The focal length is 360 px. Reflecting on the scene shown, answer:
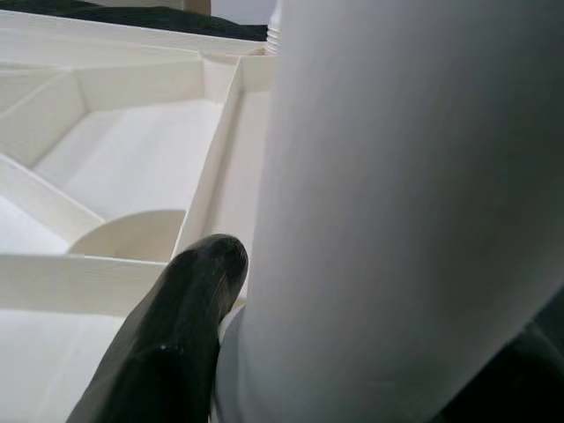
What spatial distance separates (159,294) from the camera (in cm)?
6.4

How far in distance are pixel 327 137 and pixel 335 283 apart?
23 millimetres

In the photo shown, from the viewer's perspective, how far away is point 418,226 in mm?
50

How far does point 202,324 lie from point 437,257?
4.0cm

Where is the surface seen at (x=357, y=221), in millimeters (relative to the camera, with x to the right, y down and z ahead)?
(11, 2, 52)

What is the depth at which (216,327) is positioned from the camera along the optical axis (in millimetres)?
65

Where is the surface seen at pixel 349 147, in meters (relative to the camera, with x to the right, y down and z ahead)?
(0.009, -0.008, 0.049)

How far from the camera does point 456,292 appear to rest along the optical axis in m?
0.054

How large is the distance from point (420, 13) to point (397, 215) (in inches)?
0.99

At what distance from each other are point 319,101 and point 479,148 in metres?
0.021

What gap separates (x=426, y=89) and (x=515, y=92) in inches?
0.40

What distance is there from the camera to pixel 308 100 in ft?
0.159

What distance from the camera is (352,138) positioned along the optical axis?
0.160 ft

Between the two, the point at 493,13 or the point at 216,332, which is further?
the point at 216,332

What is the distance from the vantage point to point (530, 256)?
0.053 m

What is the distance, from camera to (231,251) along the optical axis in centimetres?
8.3

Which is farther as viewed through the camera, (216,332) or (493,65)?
(216,332)

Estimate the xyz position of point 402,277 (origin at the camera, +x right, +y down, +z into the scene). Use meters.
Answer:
(0.018, 0.010, 0.053)

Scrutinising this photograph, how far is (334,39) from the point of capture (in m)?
0.042
